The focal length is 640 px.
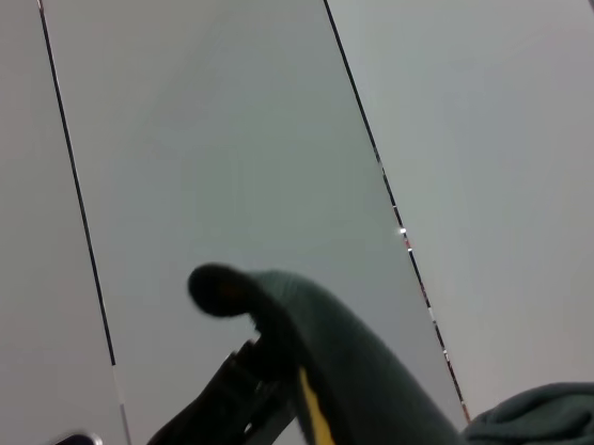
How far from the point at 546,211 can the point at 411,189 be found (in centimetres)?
16.6

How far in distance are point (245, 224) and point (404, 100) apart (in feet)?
0.804

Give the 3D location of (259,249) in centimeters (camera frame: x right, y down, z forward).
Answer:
(-4.7, 3.3, 79.7)

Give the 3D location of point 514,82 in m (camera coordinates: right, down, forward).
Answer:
(0.223, -0.144, 0.662)

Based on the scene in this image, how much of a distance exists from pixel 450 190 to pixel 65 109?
1.561 feet

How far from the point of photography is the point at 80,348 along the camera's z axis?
731 millimetres

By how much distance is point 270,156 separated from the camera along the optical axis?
82.8cm

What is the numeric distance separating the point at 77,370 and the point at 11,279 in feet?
0.419

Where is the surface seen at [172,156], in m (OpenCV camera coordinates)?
(-0.156, -0.083, 0.810)

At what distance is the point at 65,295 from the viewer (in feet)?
2.443

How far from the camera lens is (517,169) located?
2.185 ft

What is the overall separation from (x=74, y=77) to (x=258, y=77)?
0.230 m

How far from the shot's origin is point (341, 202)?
0.822 m

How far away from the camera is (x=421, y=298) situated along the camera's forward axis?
776mm

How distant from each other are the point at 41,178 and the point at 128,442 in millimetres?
321

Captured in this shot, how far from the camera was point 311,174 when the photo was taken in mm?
828

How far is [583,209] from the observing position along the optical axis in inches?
24.51

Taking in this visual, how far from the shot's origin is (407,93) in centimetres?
76.5
